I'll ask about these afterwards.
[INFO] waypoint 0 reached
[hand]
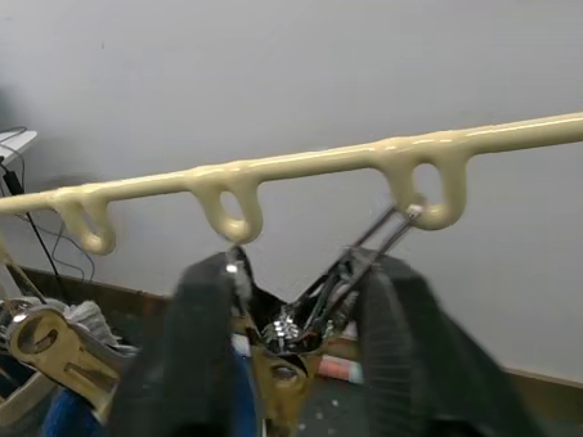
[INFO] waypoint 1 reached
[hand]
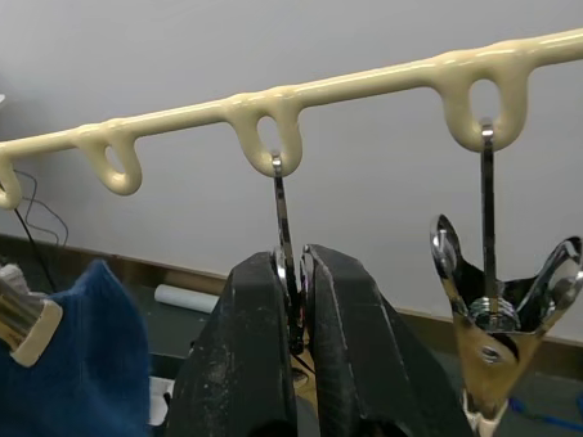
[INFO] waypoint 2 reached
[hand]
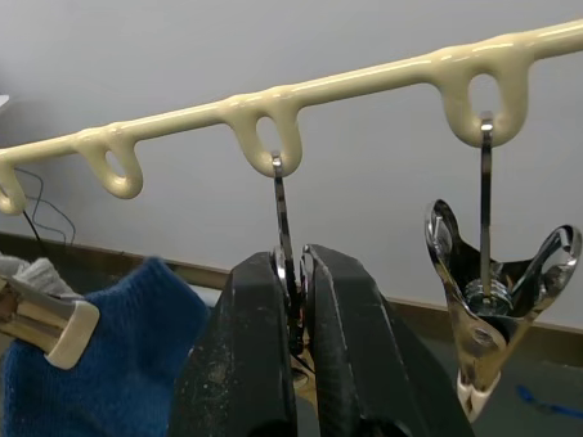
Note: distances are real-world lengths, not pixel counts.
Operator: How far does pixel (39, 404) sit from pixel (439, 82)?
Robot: Around 152 mm.
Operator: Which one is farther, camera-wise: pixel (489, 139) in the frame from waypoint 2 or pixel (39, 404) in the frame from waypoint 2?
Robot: The farther one is pixel (39, 404) in the frame from waypoint 2.
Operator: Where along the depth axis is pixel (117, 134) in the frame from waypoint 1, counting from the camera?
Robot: That's 123 mm.
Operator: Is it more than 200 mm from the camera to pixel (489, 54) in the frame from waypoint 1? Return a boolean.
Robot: False
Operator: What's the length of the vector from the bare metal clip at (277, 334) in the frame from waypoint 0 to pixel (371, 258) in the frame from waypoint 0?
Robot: Roughly 25 mm in a straight line.
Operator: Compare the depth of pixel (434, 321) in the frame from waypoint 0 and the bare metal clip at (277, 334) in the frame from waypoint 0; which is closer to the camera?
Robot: It's pixel (434, 321) in the frame from waypoint 0.
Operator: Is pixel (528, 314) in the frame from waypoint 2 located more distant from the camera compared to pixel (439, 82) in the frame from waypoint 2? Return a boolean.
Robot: True
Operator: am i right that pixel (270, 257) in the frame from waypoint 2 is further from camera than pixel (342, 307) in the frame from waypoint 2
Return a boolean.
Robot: True
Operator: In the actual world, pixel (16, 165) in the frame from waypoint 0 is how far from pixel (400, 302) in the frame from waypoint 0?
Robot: 1068 mm or so.
